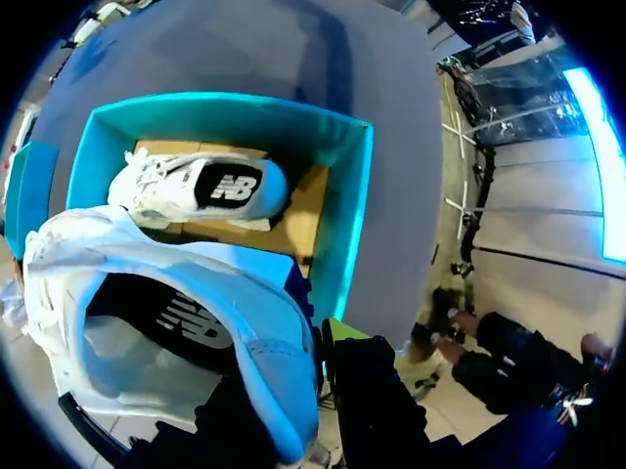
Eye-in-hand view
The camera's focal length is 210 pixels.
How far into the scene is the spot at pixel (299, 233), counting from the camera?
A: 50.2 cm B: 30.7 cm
B
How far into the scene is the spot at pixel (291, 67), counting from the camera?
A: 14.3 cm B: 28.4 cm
B
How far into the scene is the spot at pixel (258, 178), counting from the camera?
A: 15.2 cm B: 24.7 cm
B
